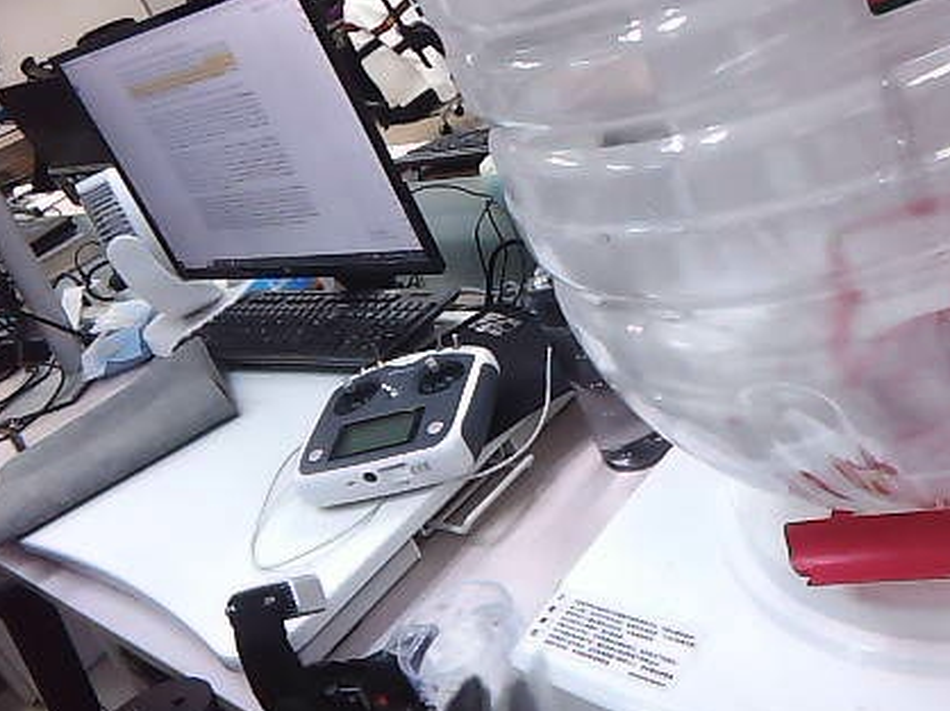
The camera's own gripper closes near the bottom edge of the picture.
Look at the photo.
<question>Is the big bottle at (821, 130) still farther away than 43 centimetres along the line the tool tip is pointing? Answer yes or no.</question>
<answer>No</answer>
<question>How far across, left or right, is the big bottle at (821, 130) from the jaws?</question>
<answer>Right 6.3 centimetres</answer>
